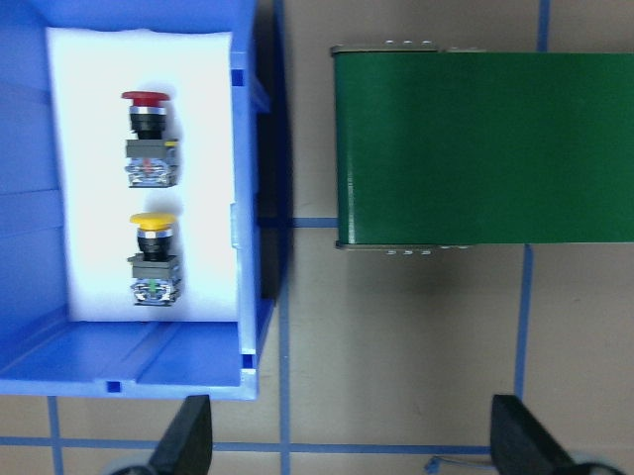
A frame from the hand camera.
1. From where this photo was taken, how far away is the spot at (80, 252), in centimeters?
42 centimeters
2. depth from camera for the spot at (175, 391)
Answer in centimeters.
32 centimeters
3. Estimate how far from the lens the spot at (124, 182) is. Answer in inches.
16 inches
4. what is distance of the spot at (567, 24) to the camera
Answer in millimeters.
415 millimeters
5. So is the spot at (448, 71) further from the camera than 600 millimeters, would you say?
no
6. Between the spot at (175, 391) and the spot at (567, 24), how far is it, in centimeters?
45 centimeters
